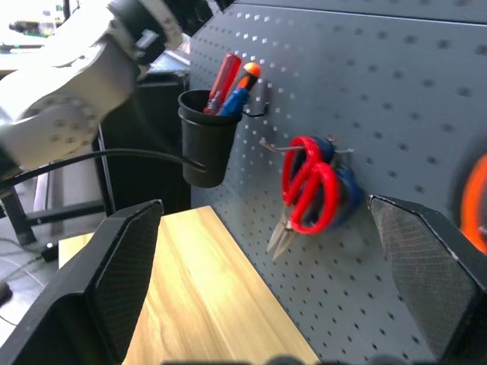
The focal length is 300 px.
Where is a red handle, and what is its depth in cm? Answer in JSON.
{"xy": [322, 174], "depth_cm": 24.4}
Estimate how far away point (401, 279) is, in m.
0.09
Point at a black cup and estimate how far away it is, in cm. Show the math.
Location: (208, 134)
Edges: (182, 140), (233, 137)
Span in the image = √((233 - 182)² + (140 - 137)²) = 51 px
Real span ≈ 6.6 cm
Depth = focal length × real span / span in the image = 300 × 6.6 / 51 = 38.8 cm
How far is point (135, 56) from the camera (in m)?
0.24
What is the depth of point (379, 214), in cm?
10.2
